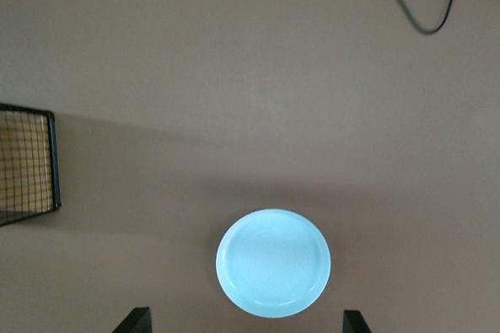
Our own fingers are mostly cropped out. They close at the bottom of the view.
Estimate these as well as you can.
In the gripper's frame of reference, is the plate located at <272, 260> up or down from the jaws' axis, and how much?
3.3 in down.
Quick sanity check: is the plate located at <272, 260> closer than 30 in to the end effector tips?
Yes.
